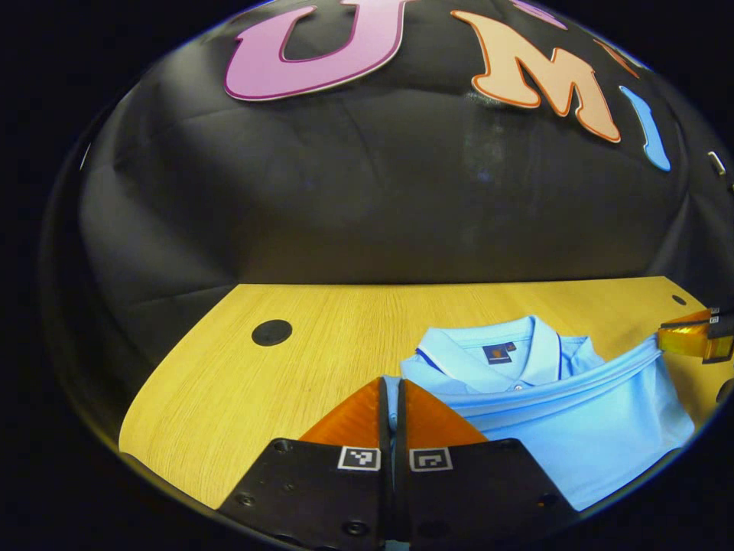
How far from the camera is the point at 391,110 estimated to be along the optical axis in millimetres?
241

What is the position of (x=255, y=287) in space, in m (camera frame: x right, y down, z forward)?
(-0.186, 0.021, 0.378)

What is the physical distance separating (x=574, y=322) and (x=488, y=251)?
0.177 meters

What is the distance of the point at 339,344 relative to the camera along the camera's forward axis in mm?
256

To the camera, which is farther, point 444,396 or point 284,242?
point 284,242

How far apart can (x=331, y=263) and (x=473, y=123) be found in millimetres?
295

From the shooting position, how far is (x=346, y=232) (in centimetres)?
32.0

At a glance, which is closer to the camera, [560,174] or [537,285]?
[560,174]

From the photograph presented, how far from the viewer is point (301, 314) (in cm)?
30.9

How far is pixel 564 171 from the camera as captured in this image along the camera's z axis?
245 mm

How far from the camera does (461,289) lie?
33.9 centimetres

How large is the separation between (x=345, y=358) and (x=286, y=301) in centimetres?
14.7

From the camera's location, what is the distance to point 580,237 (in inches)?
11.31

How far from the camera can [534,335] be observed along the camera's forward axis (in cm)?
21.5

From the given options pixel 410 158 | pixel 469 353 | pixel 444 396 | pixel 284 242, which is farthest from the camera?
pixel 284 242

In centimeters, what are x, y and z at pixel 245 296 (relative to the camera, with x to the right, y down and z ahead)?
(-19.4, 3.6, 35.2)

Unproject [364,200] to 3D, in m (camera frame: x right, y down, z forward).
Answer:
(-0.005, -0.108, 0.299)

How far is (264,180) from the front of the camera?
11.42 inches

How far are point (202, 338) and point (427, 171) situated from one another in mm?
378

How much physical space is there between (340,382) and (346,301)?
142mm

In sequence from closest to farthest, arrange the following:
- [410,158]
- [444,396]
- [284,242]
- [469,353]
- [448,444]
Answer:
[448,444]
[444,396]
[469,353]
[410,158]
[284,242]

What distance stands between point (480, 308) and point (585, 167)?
0.319 meters

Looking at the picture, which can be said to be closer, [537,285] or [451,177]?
[451,177]
